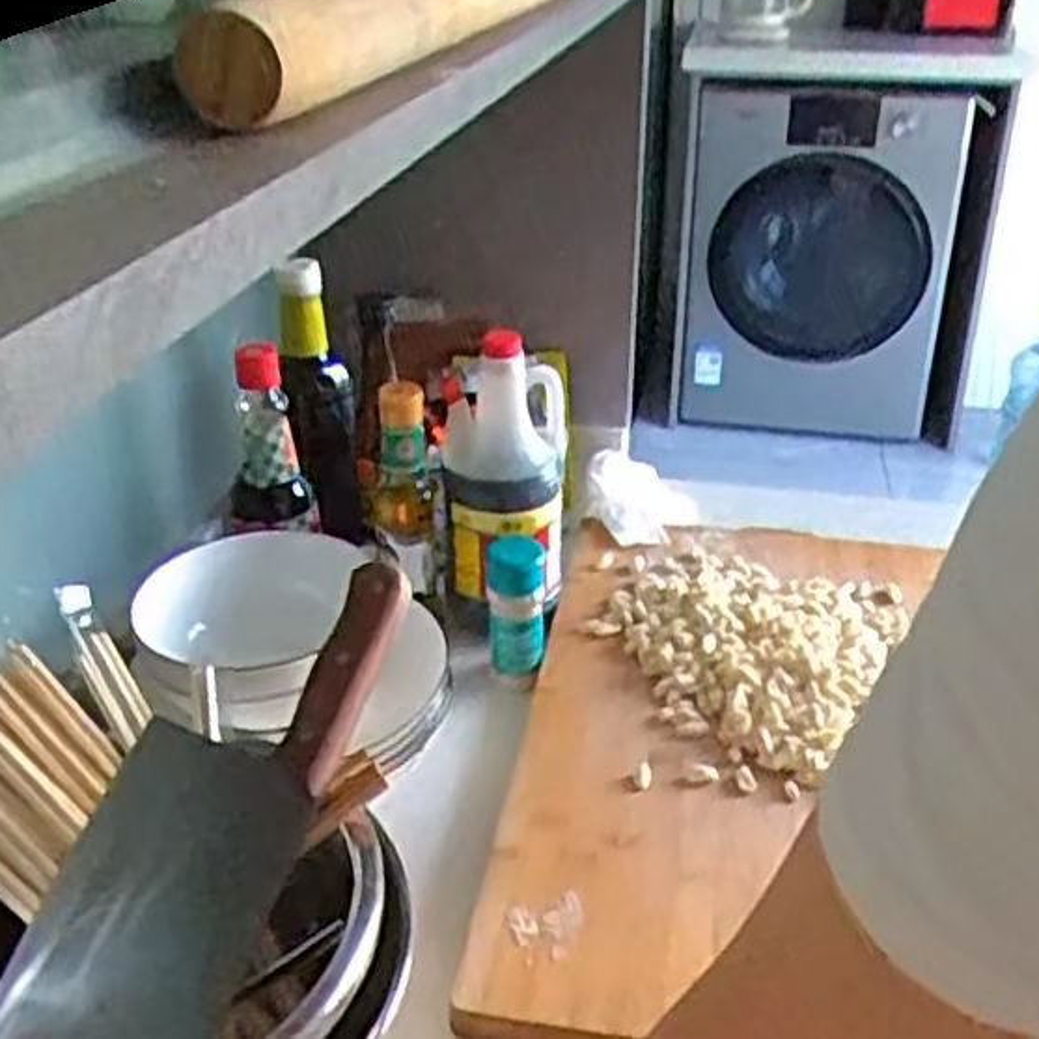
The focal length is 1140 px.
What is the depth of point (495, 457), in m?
0.77
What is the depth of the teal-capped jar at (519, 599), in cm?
78.5
